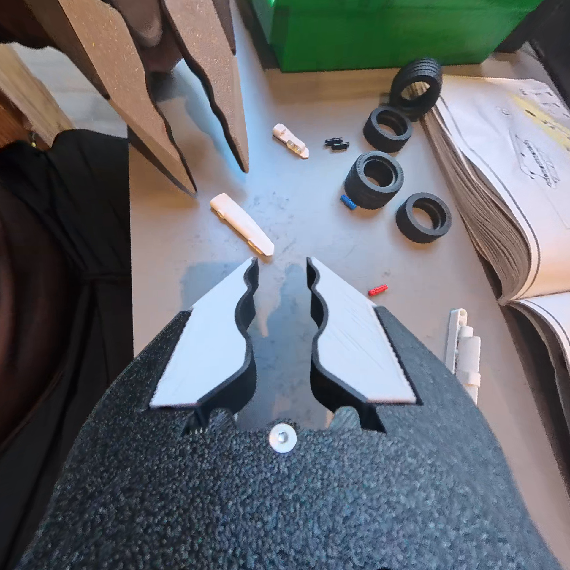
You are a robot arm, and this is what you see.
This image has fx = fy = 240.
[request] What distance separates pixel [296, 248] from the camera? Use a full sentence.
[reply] Relative to the camera, pixel [296, 248] sits at a depth of 18.6 cm.
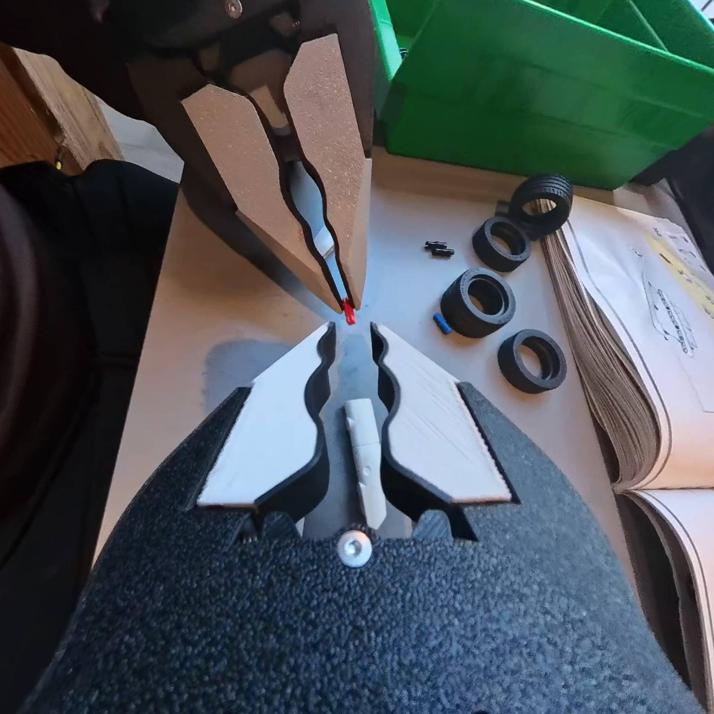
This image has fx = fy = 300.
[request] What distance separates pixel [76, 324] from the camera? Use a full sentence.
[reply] Relative to the camera, pixel [76, 324] sits at a depth of 22.0 cm.
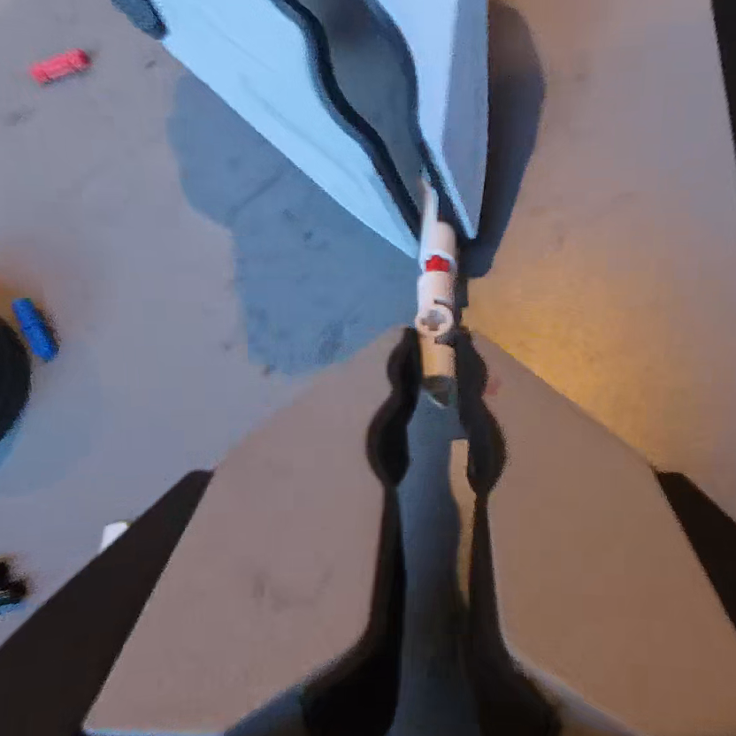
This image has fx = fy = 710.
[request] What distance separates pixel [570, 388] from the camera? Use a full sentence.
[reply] Relative to the camera, pixel [570, 388] sits at a depth of 14.7 cm.
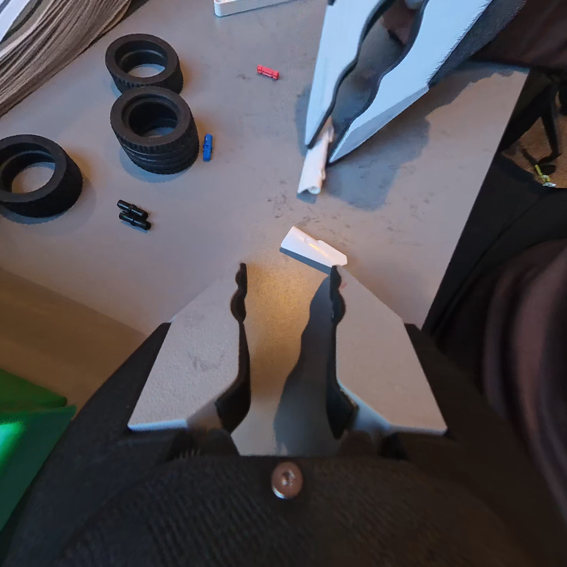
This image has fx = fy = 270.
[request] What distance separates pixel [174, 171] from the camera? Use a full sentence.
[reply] Relative to the camera, pixel [174, 171] sits at a depth of 16.7 cm.
